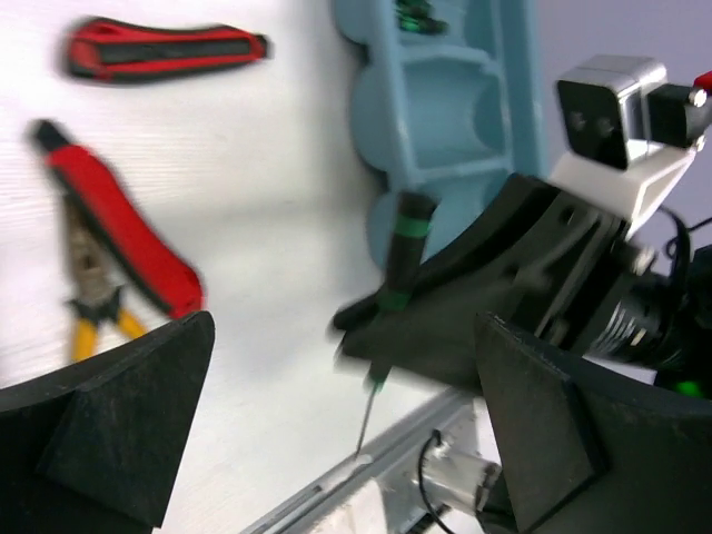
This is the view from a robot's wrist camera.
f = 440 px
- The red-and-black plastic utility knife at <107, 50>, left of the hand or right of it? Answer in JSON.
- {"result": "left"}
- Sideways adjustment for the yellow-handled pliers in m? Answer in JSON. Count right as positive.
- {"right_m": -0.163}
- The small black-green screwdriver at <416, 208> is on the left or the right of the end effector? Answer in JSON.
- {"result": "right"}
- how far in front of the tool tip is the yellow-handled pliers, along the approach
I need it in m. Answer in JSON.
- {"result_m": 0.080}
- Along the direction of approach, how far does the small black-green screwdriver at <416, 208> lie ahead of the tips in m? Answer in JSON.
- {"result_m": 0.051}
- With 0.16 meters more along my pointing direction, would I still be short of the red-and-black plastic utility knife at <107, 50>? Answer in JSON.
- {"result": true}
